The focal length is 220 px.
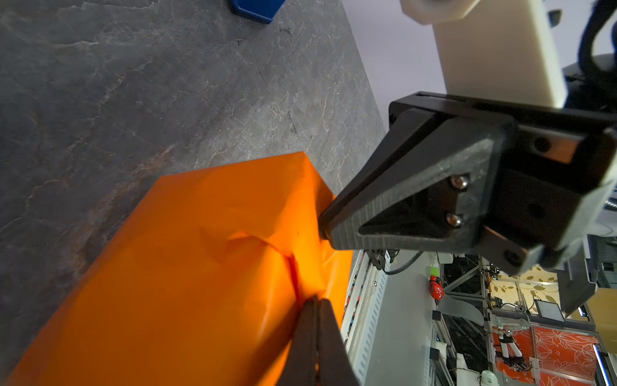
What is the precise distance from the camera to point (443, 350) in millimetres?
730

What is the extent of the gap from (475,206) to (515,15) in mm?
70

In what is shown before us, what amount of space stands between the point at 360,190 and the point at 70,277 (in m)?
0.181

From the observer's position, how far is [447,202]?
0.106 m

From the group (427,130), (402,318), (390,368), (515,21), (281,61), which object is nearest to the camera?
(515,21)

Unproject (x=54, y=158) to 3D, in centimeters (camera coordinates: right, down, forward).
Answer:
(-15.9, -1.8, 13.4)

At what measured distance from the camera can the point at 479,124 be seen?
0.294 ft

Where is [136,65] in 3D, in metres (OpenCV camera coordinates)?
(-0.140, -0.092, 0.172)

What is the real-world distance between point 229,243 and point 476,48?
0.132 metres

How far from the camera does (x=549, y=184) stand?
0.288 ft

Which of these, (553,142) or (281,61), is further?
(281,61)

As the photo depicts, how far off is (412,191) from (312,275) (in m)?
0.054

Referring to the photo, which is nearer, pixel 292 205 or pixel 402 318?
pixel 292 205

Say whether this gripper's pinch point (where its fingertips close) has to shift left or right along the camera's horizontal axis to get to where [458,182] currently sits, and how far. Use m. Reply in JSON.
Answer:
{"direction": "right", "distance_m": 0.065}

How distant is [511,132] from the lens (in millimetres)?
87

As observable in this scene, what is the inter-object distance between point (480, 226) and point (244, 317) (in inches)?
4.55

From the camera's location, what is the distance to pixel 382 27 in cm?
50.7

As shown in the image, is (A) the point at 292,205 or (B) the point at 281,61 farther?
(B) the point at 281,61

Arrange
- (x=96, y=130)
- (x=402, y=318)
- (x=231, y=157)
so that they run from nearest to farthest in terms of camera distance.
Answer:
1. (x=96, y=130)
2. (x=231, y=157)
3. (x=402, y=318)

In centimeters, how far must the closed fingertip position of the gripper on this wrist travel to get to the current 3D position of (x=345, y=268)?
3.5

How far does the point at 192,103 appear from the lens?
0.203 m

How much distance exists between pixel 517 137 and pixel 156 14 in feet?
0.886

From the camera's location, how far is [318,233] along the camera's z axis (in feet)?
0.352

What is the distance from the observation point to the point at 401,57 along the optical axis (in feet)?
1.740

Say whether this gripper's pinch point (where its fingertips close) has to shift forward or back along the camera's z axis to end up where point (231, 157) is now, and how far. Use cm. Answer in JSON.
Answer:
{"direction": "forward", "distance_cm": 13.3}

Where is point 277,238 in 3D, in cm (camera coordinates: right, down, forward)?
(-1.2, 1.6, 7.8)

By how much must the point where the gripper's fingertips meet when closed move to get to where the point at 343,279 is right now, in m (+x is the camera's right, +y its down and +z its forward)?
(0.017, -0.006, 0.022)
